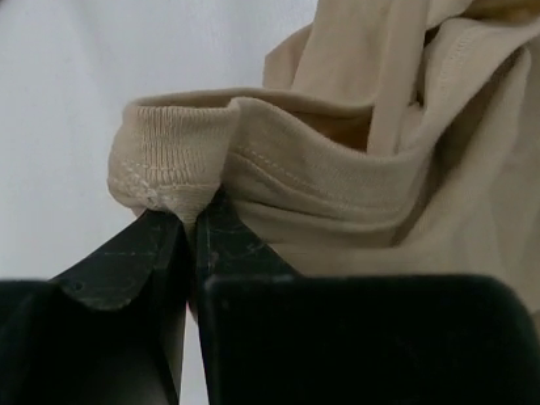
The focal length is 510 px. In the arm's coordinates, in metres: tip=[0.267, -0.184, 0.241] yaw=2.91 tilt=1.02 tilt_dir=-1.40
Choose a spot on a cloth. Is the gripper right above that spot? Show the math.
Cloth: pixel (534, 182)
Going straight down, the gripper lands at: (390, 161)
Gap right in the image ≈ 0.083 m
Gap up in the image ≈ -0.006 m
Image right, in the arm's axes = (cos(yaw), sin(yaw)) = (cos(2.91), sin(2.91)) = (-0.973, 0.230)
Image up, in the arm's axes = (-sin(yaw), cos(yaw)) = (-0.230, -0.973)
Move = gap right · image right + gap up · image up = 0.083 · (-0.973, 0.230) + (-0.006) · (-0.230, -0.973) = (-0.079, 0.025) m
New position = tip + move = (0.267, -0.184) + (-0.079, 0.025) = (0.188, -0.159) m
Distance to move = √((-0.079)² + 0.025²) = 0.083 m
Lined up (within 0.02 m)? 0.083 ≥ 0.02, so no
